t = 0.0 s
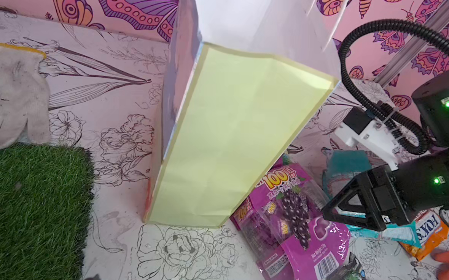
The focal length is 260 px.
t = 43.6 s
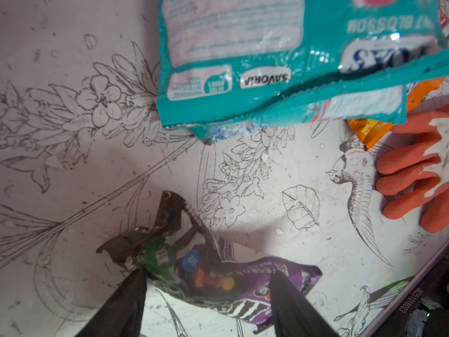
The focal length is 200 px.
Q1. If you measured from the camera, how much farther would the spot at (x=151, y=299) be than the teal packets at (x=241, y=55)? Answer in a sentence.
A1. The spot at (x=151, y=299) is 3.2cm farther back.

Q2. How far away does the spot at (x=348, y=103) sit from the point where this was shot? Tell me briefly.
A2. Maybe 12.7cm.

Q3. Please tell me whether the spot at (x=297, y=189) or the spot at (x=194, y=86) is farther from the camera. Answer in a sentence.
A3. The spot at (x=297, y=189) lies farther out.

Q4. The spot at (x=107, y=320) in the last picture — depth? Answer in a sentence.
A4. It's about 6.1cm away.

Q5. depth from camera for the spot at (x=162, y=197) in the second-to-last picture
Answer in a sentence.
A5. The depth is 29.2cm.

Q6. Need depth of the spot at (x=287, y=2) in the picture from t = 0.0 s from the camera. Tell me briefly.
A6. Maybe 29.9cm.

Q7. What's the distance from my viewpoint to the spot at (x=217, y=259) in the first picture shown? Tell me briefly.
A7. Close to 35.2cm.

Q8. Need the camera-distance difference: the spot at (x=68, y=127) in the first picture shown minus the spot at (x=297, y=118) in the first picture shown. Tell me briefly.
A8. by 17.7cm

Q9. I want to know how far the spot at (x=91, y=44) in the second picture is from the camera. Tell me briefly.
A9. Close to 9.2cm.

